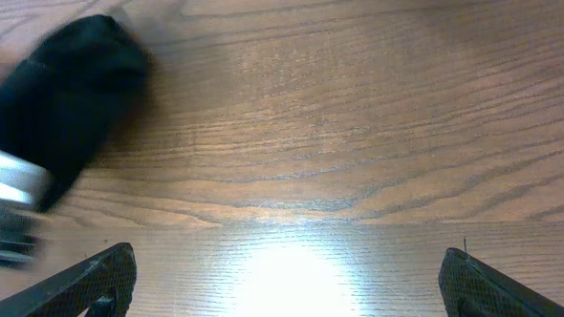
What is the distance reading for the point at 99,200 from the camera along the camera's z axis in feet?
1.274

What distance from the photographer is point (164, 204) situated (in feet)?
1.179

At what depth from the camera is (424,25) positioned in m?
0.278

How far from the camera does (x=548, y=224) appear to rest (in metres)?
0.249

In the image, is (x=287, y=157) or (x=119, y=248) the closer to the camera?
(x=119, y=248)

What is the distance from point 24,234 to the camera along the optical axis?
23.2 centimetres

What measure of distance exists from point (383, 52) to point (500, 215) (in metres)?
0.176

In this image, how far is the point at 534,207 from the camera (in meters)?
0.252

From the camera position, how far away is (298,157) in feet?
1.027

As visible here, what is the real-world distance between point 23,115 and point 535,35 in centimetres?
43.8

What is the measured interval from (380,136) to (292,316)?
201 mm

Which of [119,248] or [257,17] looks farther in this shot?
[257,17]

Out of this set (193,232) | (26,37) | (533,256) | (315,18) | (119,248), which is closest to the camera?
(119,248)

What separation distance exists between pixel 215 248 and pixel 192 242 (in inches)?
1.14

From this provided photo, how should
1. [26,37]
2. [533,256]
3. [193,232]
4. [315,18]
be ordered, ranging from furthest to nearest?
[26,37] > [193,232] > [315,18] > [533,256]

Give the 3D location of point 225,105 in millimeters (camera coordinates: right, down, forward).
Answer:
(-61, -58, 338)

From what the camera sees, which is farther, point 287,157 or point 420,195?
point 287,157

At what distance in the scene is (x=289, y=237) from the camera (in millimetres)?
315

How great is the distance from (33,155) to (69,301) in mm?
264

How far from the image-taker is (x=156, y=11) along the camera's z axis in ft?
1.199

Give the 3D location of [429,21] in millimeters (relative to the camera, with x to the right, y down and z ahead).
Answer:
(135, -125, 277)

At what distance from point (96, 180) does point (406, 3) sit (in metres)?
0.403

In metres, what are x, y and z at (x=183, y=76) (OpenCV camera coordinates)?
(-0.112, -0.093, 0.354)
